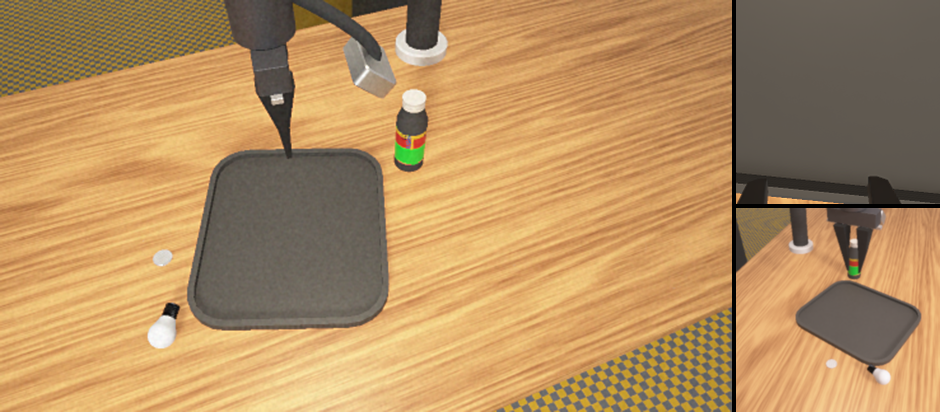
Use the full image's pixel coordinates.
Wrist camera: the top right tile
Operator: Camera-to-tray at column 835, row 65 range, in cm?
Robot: 24.8 centimetres
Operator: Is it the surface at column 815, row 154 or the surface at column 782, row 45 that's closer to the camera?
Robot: The surface at column 782, row 45
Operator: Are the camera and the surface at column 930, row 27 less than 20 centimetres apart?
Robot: No
